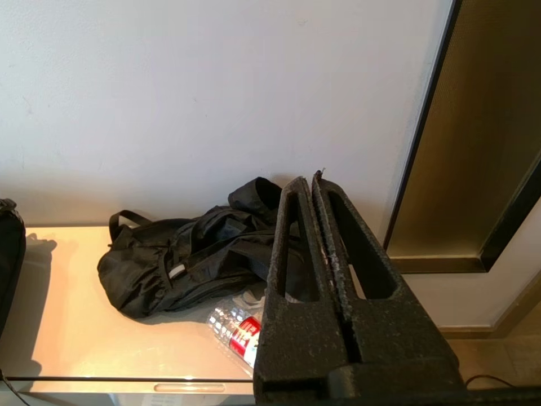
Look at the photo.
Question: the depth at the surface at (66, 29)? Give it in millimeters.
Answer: 541 mm.

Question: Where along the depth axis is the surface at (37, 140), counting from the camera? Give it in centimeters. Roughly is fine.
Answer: 70 cm.

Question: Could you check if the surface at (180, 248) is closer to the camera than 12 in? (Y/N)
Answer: N.

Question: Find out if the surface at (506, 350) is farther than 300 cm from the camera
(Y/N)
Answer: N.

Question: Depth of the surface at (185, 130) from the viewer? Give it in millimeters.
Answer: 677 mm.

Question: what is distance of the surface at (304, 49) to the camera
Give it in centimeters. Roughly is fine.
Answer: 56 cm.

